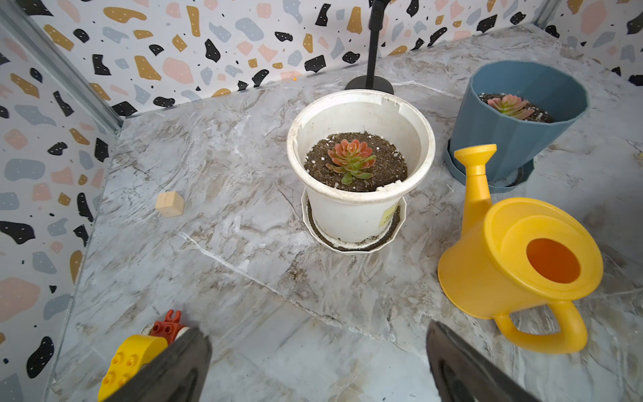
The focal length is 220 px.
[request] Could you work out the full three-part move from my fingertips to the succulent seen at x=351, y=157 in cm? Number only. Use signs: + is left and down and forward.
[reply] [-4.3, -1.5, 21.6]
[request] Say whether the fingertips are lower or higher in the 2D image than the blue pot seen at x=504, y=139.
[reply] lower
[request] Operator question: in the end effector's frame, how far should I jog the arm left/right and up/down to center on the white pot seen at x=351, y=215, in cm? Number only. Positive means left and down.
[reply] [-4.1, 3.9]
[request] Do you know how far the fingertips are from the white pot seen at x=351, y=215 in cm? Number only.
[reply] 18.1
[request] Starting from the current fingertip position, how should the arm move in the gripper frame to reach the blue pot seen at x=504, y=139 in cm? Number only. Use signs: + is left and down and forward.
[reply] [-24.5, -3.2, 23.9]
